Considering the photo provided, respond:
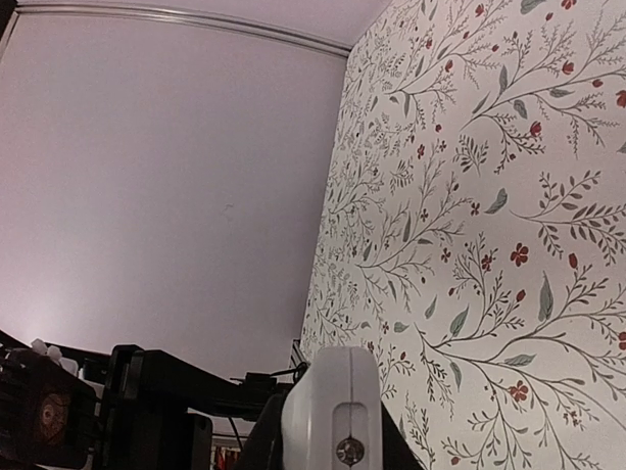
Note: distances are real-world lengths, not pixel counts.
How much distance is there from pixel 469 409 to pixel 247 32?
33.93 inches

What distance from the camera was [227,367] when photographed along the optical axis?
0.784m

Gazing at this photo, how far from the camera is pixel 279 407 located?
83 millimetres

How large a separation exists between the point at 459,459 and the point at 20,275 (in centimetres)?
94.1

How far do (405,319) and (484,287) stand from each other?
0.410 ft

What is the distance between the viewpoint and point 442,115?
34.1cm

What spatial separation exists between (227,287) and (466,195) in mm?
610

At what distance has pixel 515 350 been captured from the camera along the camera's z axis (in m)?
0.205

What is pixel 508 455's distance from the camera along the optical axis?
18.1 cm

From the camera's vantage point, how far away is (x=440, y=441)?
25.3cm

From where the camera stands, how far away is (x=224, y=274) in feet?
2.541

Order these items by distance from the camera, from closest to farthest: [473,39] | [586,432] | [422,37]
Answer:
[586,432]
[473,39]
[422,37]

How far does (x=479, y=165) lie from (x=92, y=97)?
0.822 m

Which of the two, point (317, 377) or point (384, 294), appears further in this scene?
point (384, 294)

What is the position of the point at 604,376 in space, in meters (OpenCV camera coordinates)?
(0.158, 0.078, 0.133)

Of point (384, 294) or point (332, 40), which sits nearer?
point (384, 294)

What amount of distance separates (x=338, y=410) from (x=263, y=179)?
0.748 meters

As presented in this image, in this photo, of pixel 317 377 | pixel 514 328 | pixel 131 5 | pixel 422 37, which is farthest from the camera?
pixel 131 5

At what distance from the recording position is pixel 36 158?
644mm

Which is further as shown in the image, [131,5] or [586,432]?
[131,5]

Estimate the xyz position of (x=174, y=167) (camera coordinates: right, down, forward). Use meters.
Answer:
(-0.313, -0.152, 0.735)

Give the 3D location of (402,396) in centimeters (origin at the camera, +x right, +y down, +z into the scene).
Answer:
(9.3, 16.9, 33.0)

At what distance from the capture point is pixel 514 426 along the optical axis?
0.608 feet
